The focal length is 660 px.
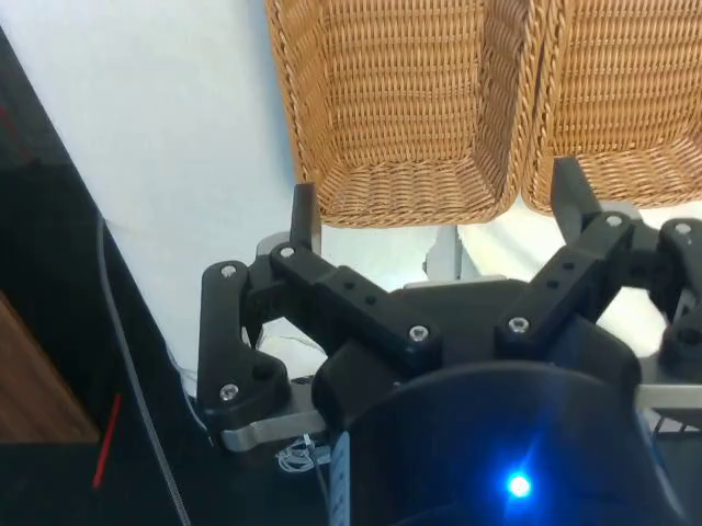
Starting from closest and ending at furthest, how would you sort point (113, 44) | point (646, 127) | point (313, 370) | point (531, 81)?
point (531, 81)
point (113, 44)
point (646, 127)
point (313, 370)

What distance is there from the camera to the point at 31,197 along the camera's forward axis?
1.163m

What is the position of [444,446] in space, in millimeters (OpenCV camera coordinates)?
(15, 28, 108)

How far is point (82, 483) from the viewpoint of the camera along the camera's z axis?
3.650ft

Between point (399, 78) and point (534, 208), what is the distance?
0.171 metres

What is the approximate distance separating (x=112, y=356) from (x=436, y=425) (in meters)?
1.189

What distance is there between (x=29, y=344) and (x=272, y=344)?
0.353 meters

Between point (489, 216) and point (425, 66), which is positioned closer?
point (425, 66)

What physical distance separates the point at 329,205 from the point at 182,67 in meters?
0.176

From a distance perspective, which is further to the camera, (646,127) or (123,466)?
(123,466)

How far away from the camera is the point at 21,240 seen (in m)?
1.150

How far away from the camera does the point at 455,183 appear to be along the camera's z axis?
63.0 centimetres

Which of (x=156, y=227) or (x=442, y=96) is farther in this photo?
(x=156, y=227)

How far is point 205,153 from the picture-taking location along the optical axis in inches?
25.67

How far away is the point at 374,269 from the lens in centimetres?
76.9

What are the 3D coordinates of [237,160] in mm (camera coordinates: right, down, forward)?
(-114, -113, 657)

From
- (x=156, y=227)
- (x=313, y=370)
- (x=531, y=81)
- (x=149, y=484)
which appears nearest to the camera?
(x=531, y=81)

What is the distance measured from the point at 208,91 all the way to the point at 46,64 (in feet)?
0.454

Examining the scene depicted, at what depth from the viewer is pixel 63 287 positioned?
118.3 cm

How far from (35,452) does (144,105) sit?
30.41 inches

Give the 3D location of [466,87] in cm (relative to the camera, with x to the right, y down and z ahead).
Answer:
(9.9, -16.3, 58.2)

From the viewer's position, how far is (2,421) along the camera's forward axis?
1.075 metres

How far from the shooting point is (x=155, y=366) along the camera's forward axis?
3.970 ft
